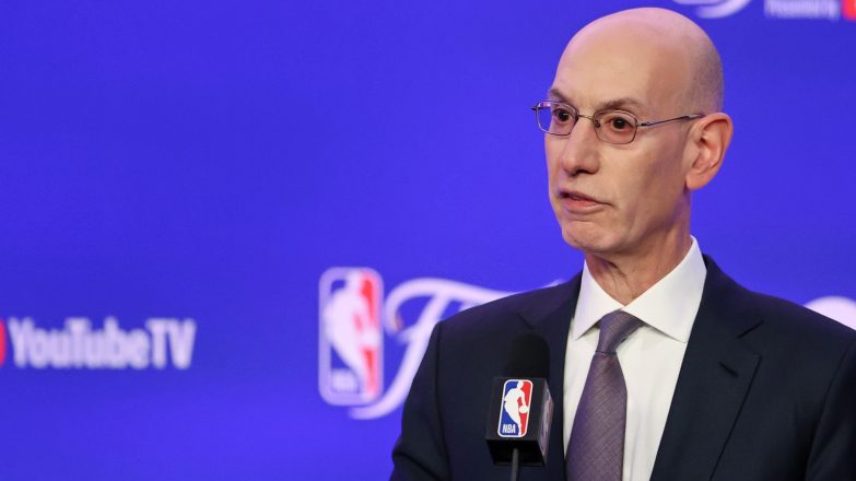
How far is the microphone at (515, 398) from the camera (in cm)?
797.9
